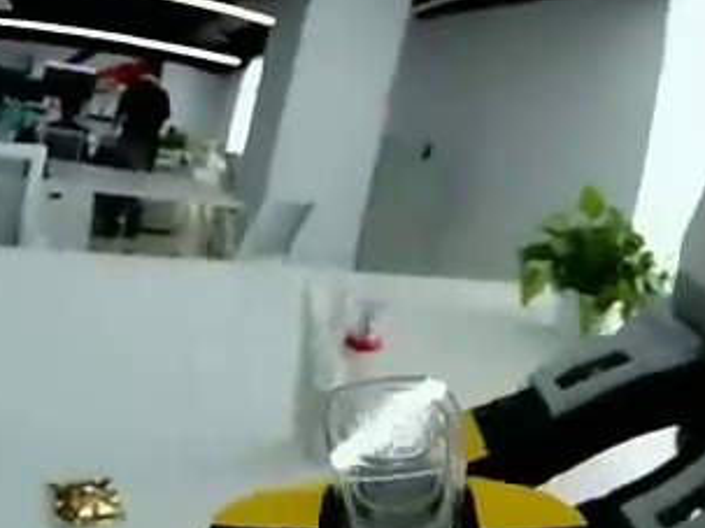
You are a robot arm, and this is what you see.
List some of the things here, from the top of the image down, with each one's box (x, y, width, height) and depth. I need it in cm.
black computer monitor: [42, 65, 53, 51], 385.8 cm
green potted plant: [519, 186, 151, 149], 110.6 cm
white office chair: [235, 200, 77, 61], 193.1 cm
gold wrapped candy: [49, 479, 74, 49], 31.2 cm

